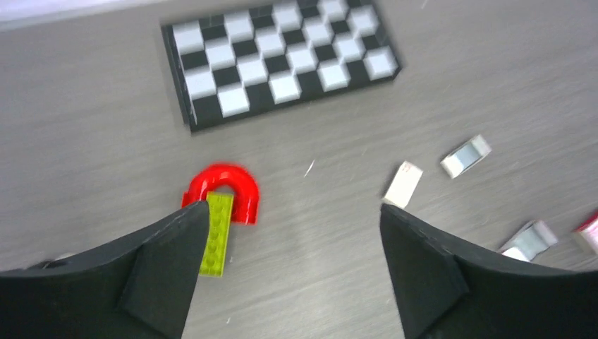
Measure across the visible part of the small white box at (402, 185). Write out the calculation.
Actual span ≈ 3.2 cm
Edge pixels: (393, 180), (413, 191)
Span in pixels = √((413 − 393)² + (191 − 180)²) = 23 px
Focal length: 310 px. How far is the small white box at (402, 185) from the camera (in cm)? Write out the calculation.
Depth = focal length × actual span / span in pixels = 310 × 3.2 / 23 = 43.1 cm
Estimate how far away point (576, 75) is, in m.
0.514
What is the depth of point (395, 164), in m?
0.445
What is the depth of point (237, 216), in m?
0.389
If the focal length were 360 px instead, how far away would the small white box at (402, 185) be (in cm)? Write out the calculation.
Depth = focal length × actual span / span in pixels = 360 × 3.2 / 23 = 50.1 cm
